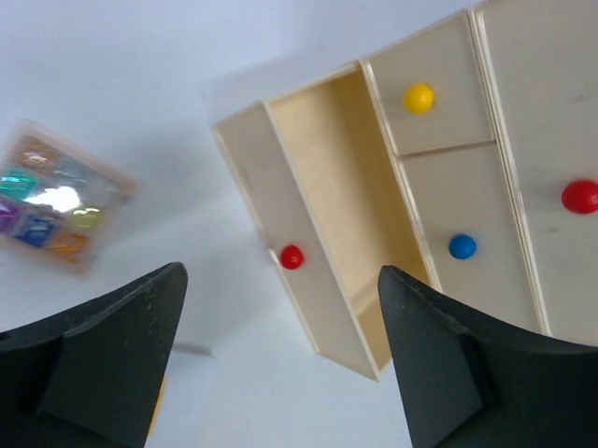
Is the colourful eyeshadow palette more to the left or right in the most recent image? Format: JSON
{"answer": "left"}
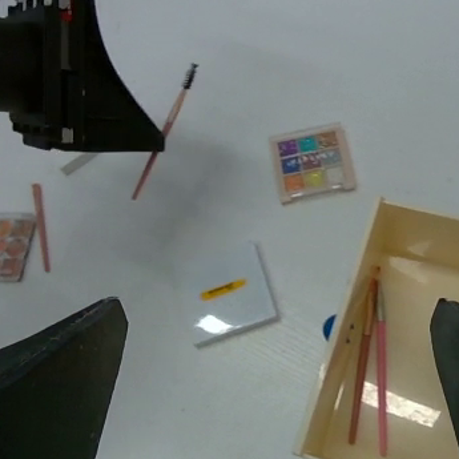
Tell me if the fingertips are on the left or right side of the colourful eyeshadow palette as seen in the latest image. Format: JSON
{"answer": "left"}
